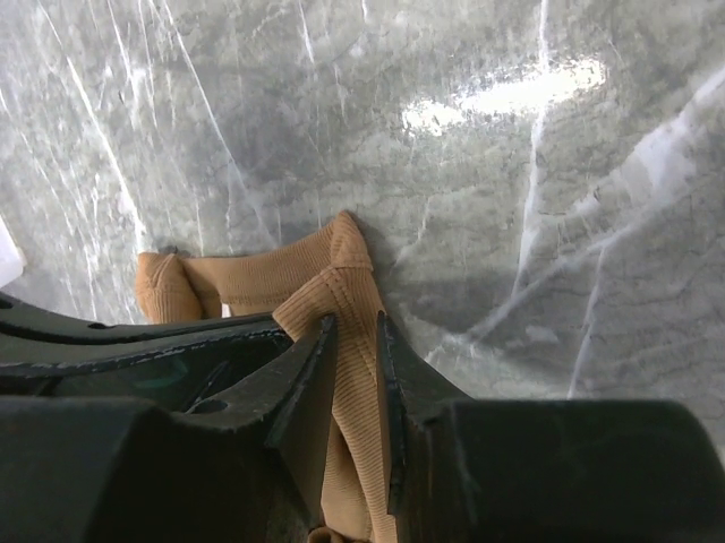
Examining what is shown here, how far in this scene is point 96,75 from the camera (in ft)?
0.766

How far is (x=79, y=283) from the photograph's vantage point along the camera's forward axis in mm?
380

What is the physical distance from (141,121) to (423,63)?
0.545 ft

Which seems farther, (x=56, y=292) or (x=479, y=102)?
(x=56, y=292)

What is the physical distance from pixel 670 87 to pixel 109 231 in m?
0.318

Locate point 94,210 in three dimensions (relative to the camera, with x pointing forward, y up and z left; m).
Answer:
(0.302, 0.040, 0.189)

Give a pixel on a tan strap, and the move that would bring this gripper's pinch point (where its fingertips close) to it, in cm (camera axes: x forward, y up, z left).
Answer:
[340,284], offset (0.0, 1.3, 0.5)

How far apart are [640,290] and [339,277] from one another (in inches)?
3.44

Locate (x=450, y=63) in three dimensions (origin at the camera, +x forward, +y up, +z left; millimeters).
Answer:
(117, 54, -21)

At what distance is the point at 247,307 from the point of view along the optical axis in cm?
20.1

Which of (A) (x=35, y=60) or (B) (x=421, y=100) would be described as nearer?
(B) (x=421, y=100)

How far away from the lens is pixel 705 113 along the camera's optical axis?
89 mm

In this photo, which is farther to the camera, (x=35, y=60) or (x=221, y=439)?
(x=35, y=60)

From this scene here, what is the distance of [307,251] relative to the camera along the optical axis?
6.81 inches

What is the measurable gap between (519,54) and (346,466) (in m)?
0.158

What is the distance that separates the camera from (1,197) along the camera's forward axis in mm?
435

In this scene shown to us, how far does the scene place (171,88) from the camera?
0.196m

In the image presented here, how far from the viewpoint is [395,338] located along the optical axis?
0.118 m
